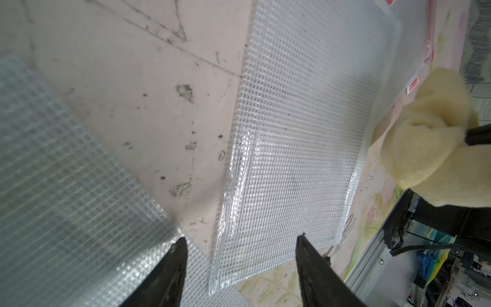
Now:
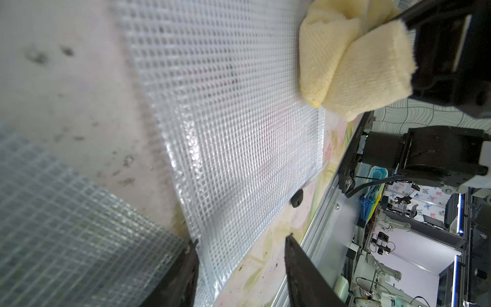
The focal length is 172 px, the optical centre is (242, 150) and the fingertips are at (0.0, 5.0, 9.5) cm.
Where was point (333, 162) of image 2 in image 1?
[377, 219]
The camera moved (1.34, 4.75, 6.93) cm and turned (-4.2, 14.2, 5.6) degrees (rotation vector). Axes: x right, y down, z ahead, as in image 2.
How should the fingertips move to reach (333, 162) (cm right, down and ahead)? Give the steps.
In image 1: (377, 219)
Lens distortion: small, but non-square pixels can throw off triangulation
Estimated depth ≈ 25.6 cm
Right of the camera = (x - centre x) × depth / focal length = (333 - 242) × 25.6 / 172 = 13.5 cm
Down from the camera = (y - centre y) × depth / focal length = (162 - 150) × 25.6 / 172 = 1.8 cm
From the fingertips = (right, down, depth) - fingertips = (13.5, 1.8, 25.6) - (0.0, 5.0, 9.5) = (13.5, -3.2, 16.1) cm
Would closing now pinch that exact spot? no
